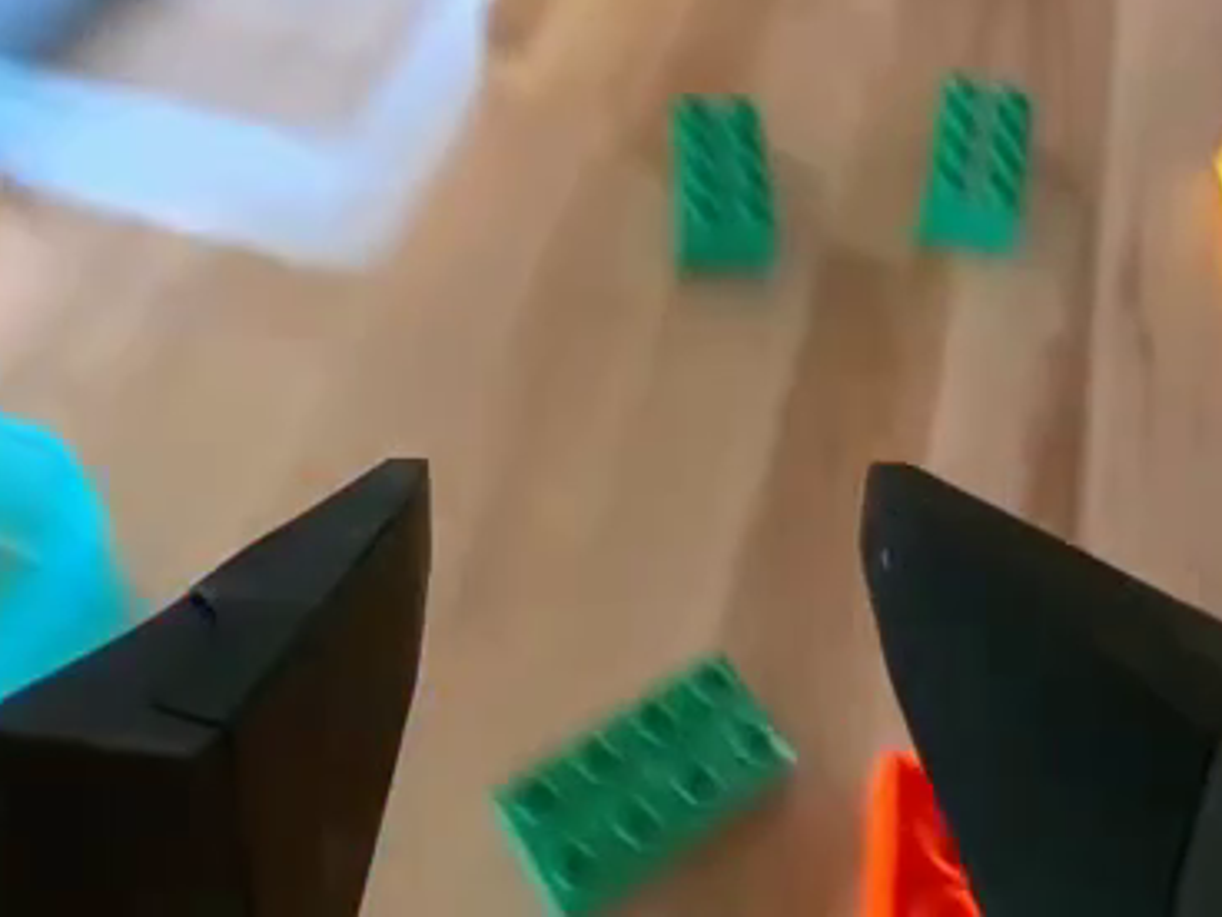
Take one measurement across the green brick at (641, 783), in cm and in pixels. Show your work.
True size ≈ 3.0 cm
Edges: (604, 725), (683, 849)
Size in the image = √((683 − 604)² + (849 − 725)²) = 147 px
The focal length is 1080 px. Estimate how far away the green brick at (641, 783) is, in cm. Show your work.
Depth = focal length × true size ÷ size in the image = 1080 × 3.0 ÷ 147 = 22.0 cm
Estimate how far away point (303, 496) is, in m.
0.308
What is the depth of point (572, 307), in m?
0.348
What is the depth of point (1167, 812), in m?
0.062
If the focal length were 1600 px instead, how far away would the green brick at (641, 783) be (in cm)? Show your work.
Depth = focal length × true size ÷ size in the image = 1600 × 3.0 ÷ 147 = 32.7 cm
